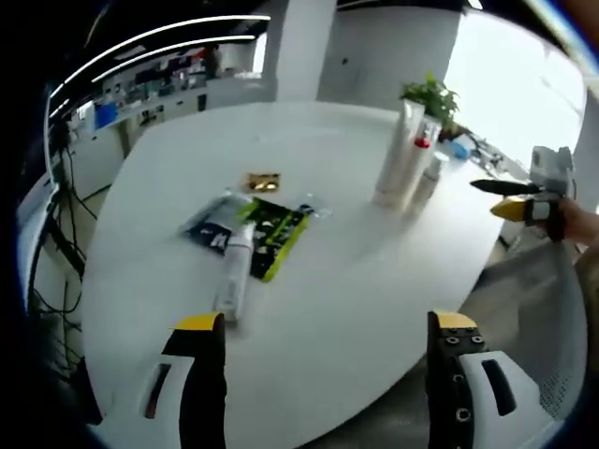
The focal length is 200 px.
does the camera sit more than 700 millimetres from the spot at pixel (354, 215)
No
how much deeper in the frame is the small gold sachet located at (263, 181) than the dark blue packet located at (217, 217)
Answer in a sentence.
From the viewpoint, the small gold sachet located at (263, 181) is farther than the dark blue packet located at (217, 217) by approximately 80 millimetres.
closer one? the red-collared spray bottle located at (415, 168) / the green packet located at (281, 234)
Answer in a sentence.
In this photo, of the red-collared spray bottle located at (415, 168) and the green packet located at (281, 234), the one closer to the camera is the green packet.
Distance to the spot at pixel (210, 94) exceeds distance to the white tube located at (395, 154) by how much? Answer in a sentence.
Taking the white tube located at (395, 154) as the reference, the spot at pixel (210, 94) is farther away by 563 millimetres.
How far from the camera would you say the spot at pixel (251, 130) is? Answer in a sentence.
The spot at pixel (251, 130) has a depth from the camera of 534 millimetres.
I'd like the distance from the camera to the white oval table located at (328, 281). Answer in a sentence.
The distance from the camera to the white oval table located at (328, 281) is 220 millimetres.
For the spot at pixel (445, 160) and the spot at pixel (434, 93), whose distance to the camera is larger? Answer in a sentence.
Of the spot at pixel (445, 160) and the spot at pixel (434, 93), the more distant from the viewpoint is the spot at pixel (434, 93).
